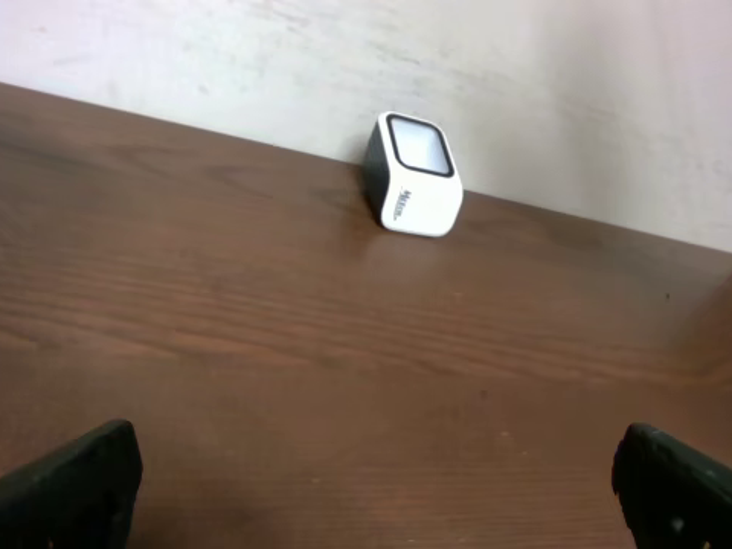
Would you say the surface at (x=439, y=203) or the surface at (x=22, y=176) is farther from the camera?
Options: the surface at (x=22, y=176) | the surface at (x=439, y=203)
the surface at (x=439, y=203)
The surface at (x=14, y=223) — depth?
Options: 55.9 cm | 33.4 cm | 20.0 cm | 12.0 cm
33.4 cm
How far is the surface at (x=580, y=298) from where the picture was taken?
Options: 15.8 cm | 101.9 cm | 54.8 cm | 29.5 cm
54.8 cm
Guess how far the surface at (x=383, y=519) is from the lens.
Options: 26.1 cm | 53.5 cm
26.1 cm
